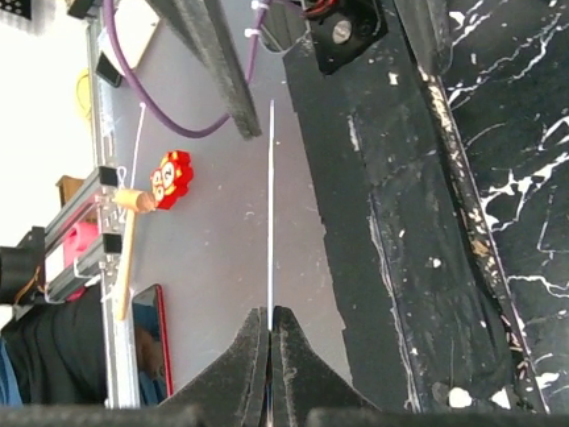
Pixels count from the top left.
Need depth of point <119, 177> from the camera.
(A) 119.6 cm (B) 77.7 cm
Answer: B
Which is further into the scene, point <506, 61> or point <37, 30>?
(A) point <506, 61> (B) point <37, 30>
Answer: B
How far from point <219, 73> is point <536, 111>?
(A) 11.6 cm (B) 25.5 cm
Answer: B
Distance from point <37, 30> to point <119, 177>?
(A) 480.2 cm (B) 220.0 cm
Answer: B
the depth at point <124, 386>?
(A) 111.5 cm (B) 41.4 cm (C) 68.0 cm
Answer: C
